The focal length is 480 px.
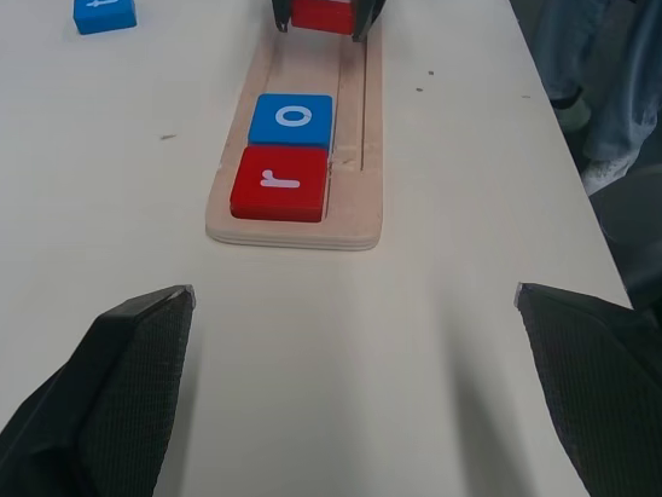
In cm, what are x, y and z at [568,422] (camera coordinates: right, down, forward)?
(4.3, 3.2, 8.6)

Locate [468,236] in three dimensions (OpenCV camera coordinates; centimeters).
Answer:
(4.7, -0.4, 16.5)

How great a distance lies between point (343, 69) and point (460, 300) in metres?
0.129

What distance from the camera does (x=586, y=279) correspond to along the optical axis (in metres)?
0.154

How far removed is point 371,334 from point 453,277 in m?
0.034

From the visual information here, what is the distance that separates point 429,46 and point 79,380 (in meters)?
0.232

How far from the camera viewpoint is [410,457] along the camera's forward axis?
11.9cm

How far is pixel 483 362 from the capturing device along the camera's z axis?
0.135 m

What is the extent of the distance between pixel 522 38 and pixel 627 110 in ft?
3.094

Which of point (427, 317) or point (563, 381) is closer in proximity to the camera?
point (563, 381)

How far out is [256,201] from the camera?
0.524ft

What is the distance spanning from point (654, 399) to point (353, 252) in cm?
10.4

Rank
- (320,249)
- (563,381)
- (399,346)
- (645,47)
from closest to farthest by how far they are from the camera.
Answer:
(563,381)
(399,346)
(320,249)
(645,47)

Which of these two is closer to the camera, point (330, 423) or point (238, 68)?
point (330, 423)

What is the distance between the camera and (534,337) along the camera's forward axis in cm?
9.9

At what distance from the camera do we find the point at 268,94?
19.9 centimetres

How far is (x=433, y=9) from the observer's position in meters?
0.269

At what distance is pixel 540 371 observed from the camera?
98 millimetres

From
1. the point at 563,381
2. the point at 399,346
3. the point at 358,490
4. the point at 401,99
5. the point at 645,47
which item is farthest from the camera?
the point at 645,47

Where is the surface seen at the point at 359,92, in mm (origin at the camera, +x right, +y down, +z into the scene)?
(12, -68, 210)

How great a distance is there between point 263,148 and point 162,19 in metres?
0.144

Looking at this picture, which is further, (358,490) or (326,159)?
(326,159)

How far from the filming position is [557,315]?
89 millimetres
